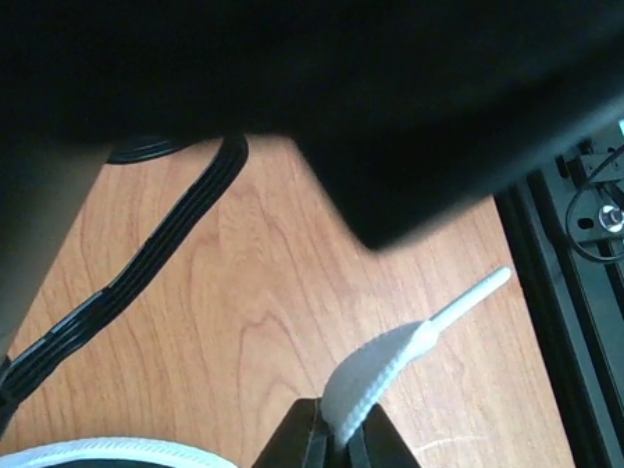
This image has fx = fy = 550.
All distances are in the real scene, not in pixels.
Between point <466, 461> and point <613, 463>, how far is it?
=> 8.1cm
Please tell me the depth of point <613, 463> as seen from the camera.
=> 25.8cm
What's the depth to point <125, 253>?
=> 23.0cm
Compute the depth of point <439, 302> in camera coordinates.
=> 26.2cm
Estimate the distance from the camera to point <466, 461>.
=> 24.1cm
Seen from the camera, which is farther off, point <566, 297> or point <50, 163>?
=> point <566, 297>
What is the depth value of point <457, 347>?
=> 25.7cm
How far is point <457, 347> from point <439, 302>?
=> 2.3cm
